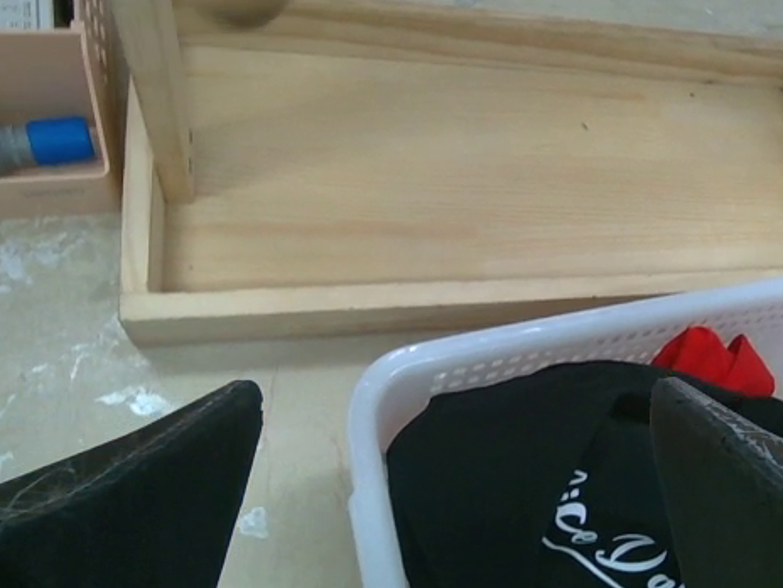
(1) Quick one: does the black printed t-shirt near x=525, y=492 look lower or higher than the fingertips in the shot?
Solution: lower
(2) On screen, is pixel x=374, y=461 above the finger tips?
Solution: no
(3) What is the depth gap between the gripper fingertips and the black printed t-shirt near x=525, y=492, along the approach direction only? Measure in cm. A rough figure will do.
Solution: 3
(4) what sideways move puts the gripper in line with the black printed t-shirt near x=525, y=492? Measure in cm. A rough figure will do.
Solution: 2 right
